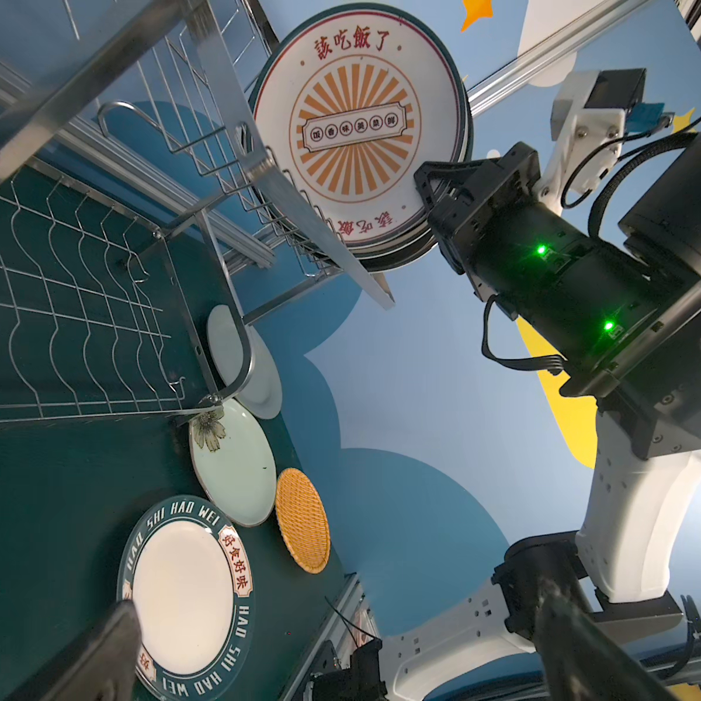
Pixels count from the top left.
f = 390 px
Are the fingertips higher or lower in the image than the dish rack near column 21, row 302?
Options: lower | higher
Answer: lower
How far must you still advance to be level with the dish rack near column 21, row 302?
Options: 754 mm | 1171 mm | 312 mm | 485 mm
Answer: 312 mm
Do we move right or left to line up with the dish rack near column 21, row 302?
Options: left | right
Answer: left
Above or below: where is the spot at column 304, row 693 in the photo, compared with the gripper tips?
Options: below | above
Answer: below
